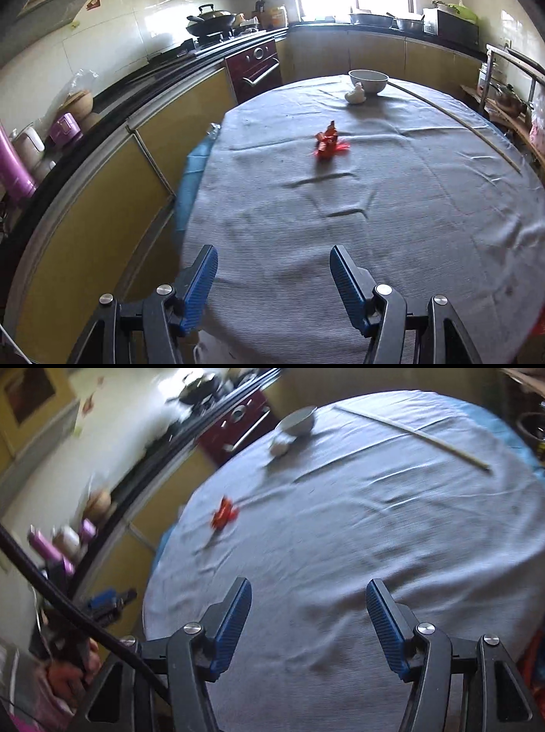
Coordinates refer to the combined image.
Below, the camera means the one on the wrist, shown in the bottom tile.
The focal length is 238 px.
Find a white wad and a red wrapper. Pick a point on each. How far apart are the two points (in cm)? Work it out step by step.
White wad: pixel (280, 447), depth ≈ 58.3 cm
Red wrapper: pixel (225, 514), depth ≈ 48.9 cm
Difference in the image plane ≈ 20.4 cm
Depth difference = 58.3 − 48.9 = 9.4 cm
Total distance = √(difference in the image plane² + depth difference²) = √(20.4² + 9.4²) = 22.5 cm
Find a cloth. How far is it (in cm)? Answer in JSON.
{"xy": [360, 536], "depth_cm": 30.0}
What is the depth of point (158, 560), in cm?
53.5
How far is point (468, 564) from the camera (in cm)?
20.1
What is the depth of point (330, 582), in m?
0.274
